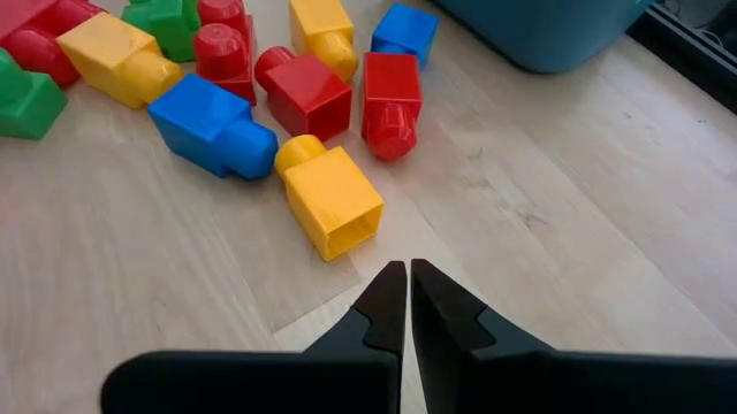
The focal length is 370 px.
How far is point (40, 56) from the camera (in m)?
0.200
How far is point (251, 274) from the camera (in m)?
0.175
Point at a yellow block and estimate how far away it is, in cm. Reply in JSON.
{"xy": [320, 23], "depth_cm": 22.3}
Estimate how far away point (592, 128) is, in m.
0.247
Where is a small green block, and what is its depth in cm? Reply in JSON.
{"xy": [165, 17], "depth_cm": 21.2}
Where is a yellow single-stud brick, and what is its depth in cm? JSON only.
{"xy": [111, 51], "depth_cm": 19.5}
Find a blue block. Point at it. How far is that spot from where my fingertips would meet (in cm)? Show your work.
Where the fingertips would meet: pixel (407, 273), depth: about 10.9 cm
Blue block: pixel (213, 136), depth: about 17.5 cm
Forward = object depth - fingertip depth = 17.5 - 10.9 = 6.6 cm
Right of the fingertips: about -8.5 cm
Down from the fingertips: about -5.3 cm
Total distance = sqrt(forward^2 + right^2 + down^2) = sqrt(6.6^2 + (-8.5)^2 + (-5.3)^2) = 12.0 cm
